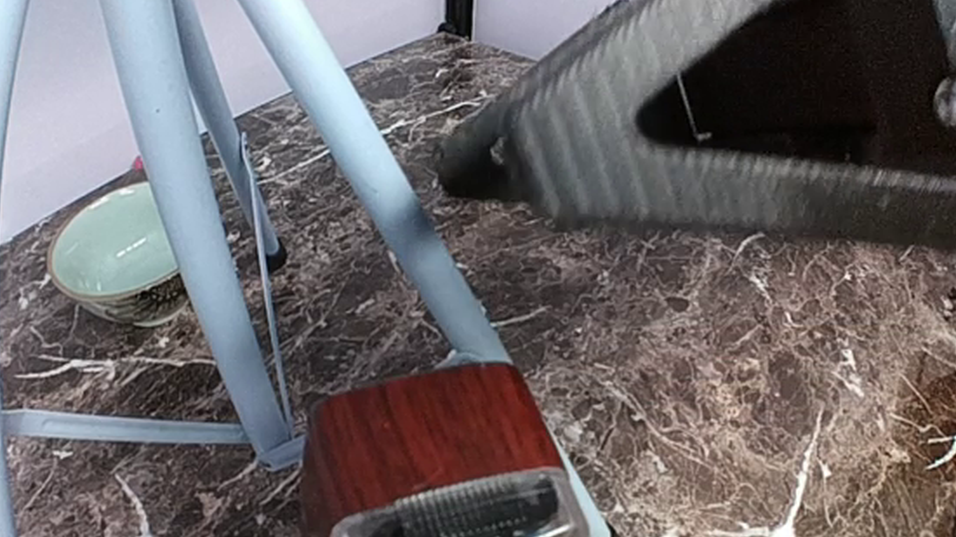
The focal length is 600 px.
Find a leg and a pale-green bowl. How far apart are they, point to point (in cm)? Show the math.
Leg: pixel (350, 141), depth ≈ 14.6 cm
Pale-green bowl: pixel (117, 251), depth ≈ 37.1 cm
Difference in the image plane ≈ 20.6 cm
Depth difference = 37.1 − 14.6 = 22.5 cm
Distance = √(difference in the image plane² + depth difference²) = √(20.6² + 22.5²) = 30.5 cm
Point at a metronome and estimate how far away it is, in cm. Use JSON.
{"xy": [412, 445], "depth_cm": 8.7}
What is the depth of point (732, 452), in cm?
30.2
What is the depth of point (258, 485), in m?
0.287
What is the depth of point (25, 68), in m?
0.407
